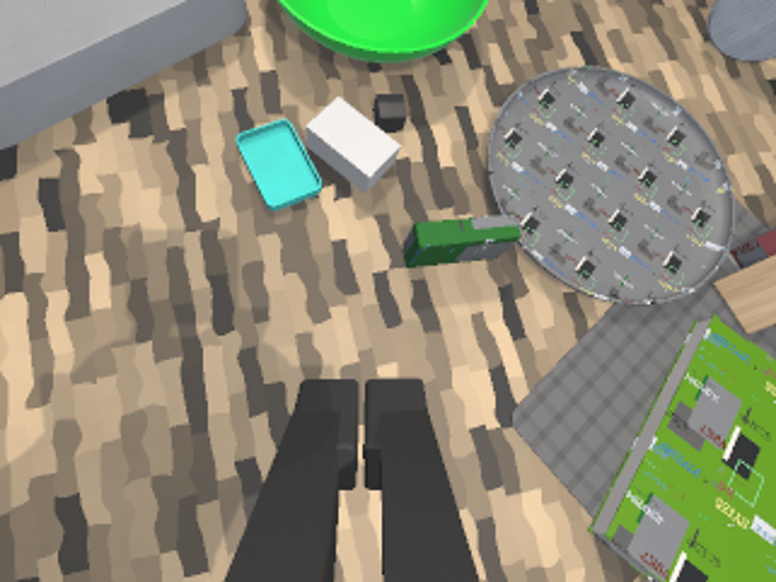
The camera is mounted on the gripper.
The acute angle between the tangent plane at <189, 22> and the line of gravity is 0 degrees.
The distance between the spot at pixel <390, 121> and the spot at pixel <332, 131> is 2.1 inches.
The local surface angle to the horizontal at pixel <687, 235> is 1 degree.
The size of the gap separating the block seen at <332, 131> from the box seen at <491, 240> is 2.1 inches.
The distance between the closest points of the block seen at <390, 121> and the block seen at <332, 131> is 0.5 inches.
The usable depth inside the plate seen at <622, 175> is 0.5 inches.
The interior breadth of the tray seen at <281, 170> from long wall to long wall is 1.7 inches.
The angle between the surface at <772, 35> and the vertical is 0 degrees.
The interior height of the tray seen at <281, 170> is 0.3 inches.
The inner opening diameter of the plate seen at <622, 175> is 8.6 inches.
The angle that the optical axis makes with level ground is 72 degrees.
